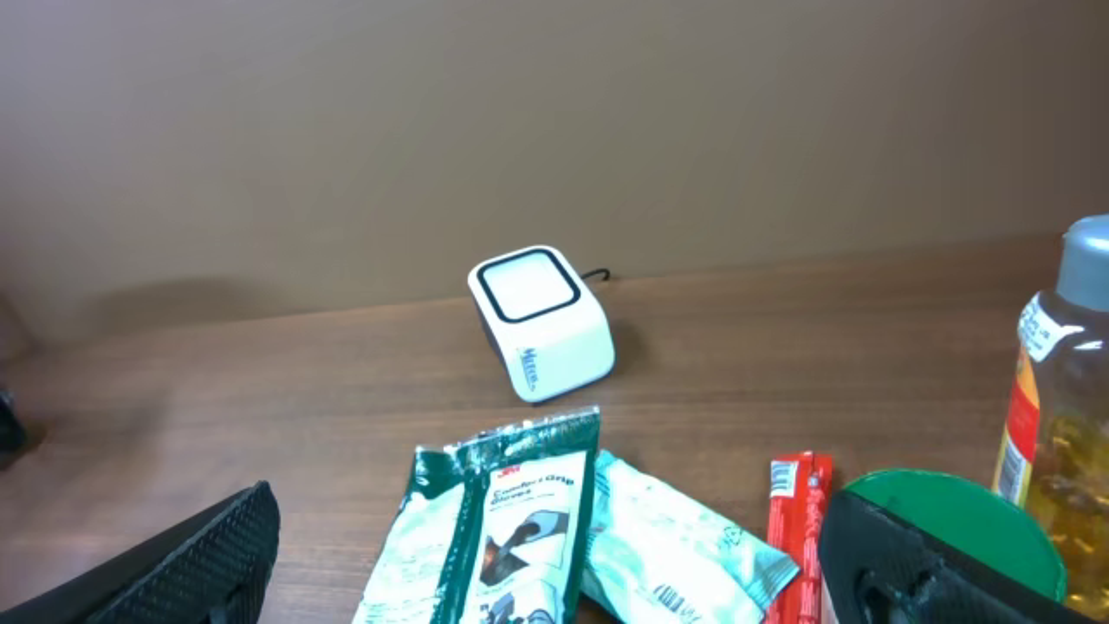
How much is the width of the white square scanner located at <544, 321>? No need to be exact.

Around 4 inches.

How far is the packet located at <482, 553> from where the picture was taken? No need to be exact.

Around 11 inches.

